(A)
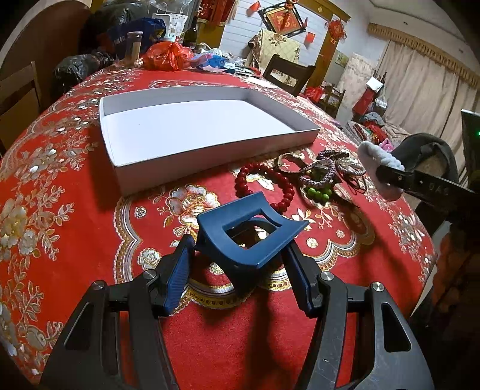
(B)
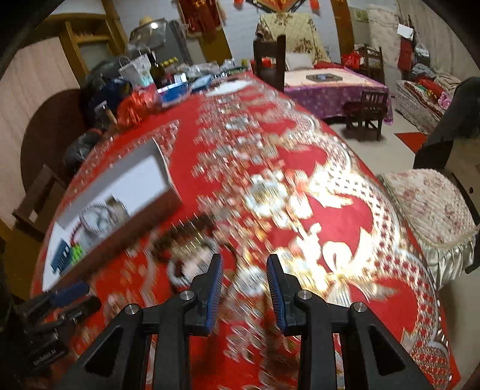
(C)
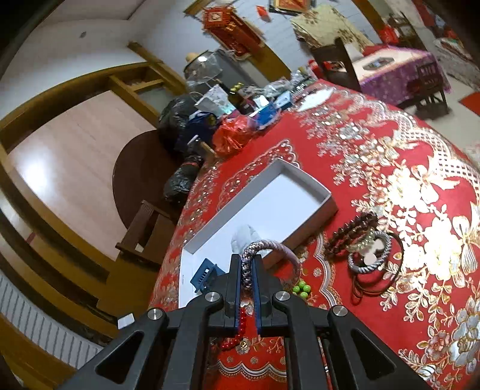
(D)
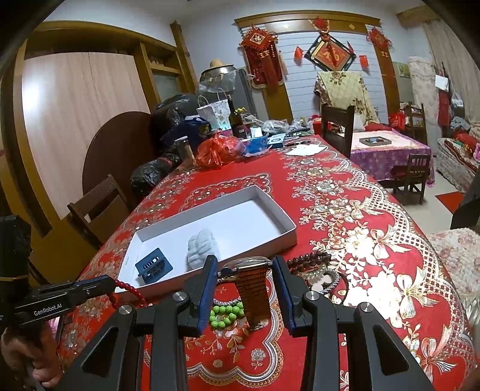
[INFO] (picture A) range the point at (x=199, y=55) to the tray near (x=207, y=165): 696 millimetres
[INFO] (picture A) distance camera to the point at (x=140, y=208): 140 millimetres
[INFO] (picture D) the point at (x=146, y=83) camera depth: 1442 millimetres
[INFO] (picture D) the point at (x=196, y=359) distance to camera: 172 millimetres
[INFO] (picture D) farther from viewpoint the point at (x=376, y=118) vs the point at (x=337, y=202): the point at (x=376, y=118)
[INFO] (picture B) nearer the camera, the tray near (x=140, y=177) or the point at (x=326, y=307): the point at (x=326, y=307)
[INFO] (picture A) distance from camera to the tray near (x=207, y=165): 185 millimetres
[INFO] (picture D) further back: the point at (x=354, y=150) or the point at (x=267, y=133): the point at (x=354, y=150)
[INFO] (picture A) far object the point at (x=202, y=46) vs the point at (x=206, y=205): the point at (x=202, y=46)
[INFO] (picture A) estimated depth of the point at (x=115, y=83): 378 millimetres
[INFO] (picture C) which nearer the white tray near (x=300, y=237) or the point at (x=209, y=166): the white tray near (x=300, y=237)
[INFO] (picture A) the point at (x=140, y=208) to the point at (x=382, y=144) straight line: 3153 millimetres
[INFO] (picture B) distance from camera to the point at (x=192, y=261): 168 millimetres
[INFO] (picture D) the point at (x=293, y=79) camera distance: 2181 millimetres
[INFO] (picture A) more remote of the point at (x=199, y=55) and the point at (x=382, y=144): the point at (x=382, y=144)
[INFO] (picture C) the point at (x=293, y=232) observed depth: 246 millimetres
